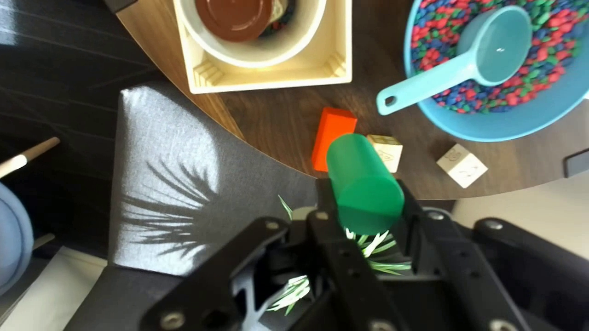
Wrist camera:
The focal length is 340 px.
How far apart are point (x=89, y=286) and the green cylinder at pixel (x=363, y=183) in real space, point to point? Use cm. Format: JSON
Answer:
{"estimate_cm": 182.4}
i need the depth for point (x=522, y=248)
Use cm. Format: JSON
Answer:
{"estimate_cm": 10.7}
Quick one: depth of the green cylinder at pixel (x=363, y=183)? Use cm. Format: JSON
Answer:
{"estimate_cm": 13.6}
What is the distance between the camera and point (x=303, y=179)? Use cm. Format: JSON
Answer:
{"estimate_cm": 108.5}
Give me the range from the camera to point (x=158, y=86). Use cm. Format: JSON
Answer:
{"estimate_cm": 104.6}
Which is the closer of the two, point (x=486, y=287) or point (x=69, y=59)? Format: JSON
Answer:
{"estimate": "point (x=486, y=287)"}
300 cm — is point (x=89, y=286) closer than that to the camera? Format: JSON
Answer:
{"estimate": true}
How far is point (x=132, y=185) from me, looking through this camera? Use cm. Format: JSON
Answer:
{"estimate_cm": 107.6}
